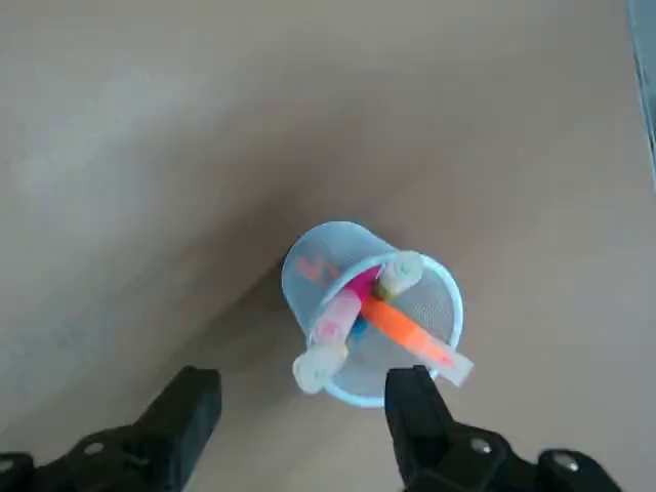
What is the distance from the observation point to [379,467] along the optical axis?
365mm

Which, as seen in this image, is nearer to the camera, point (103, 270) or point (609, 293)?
point (103, 270)

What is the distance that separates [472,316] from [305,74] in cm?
24.2

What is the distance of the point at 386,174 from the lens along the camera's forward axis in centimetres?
29.0

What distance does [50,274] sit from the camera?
241mm

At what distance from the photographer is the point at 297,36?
248mm

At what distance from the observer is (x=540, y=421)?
0.416m

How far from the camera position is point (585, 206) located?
35.6cm

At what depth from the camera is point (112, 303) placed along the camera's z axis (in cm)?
25.6

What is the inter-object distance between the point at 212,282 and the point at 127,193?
7.8cm

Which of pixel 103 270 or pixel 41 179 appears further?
pixel 103 270

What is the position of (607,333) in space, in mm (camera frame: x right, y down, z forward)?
(288, 87, 410)

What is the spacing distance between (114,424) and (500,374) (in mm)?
333

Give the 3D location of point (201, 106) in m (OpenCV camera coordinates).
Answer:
(-0.079, -0.088, 0.242)

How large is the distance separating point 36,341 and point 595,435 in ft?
1.807

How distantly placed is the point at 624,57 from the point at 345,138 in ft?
0.828

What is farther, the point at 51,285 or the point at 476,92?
the point at 476,92

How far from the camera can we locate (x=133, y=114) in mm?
232

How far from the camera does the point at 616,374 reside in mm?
433

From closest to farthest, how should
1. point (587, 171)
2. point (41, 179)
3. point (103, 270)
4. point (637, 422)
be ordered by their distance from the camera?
point (41, 179) → point (103, 270) → point (587, 171) → point (637, 422)

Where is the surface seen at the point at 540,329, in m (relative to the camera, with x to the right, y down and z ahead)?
(0.202, 0.076, 0.380)

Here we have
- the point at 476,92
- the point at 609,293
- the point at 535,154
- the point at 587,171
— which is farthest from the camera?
the point at 609,293

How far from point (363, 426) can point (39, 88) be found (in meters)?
0.334
